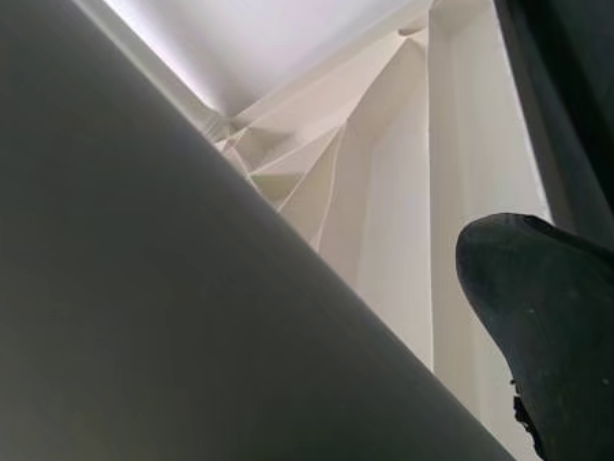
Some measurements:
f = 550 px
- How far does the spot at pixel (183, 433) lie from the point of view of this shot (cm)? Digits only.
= 6.3
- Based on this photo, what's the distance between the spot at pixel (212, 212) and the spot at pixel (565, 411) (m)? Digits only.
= 0.052
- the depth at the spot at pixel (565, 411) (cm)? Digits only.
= 7.5
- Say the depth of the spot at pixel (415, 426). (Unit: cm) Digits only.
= 7.1
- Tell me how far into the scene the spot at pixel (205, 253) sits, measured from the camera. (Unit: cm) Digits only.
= 6.3
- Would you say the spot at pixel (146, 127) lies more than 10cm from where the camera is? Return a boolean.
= false
